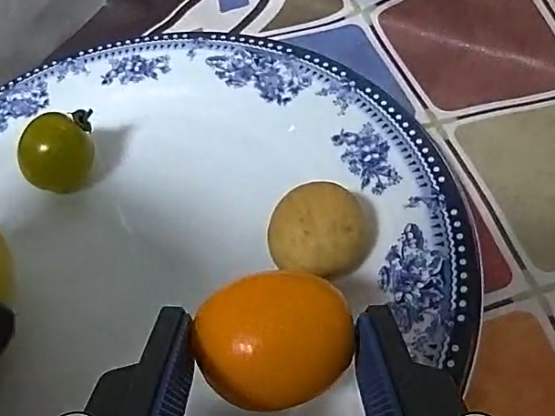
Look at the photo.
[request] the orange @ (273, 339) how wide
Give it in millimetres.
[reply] 34
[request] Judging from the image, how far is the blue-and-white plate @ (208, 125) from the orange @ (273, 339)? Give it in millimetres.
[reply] 113
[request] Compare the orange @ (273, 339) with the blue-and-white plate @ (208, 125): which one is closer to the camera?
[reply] orange
